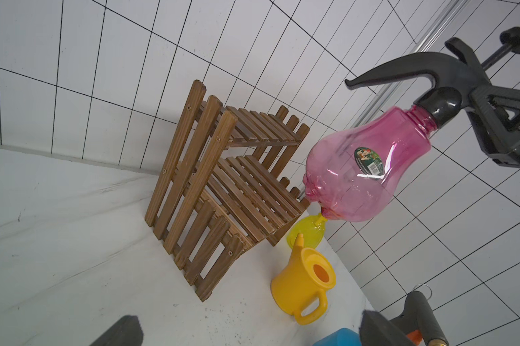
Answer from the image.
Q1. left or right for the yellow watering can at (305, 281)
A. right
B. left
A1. A.

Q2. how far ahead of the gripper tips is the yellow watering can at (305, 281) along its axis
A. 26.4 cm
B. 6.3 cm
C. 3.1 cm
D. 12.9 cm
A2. A.

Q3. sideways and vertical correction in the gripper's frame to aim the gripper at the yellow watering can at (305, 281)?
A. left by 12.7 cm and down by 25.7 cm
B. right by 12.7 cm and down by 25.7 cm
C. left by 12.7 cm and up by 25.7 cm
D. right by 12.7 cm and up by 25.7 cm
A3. B.

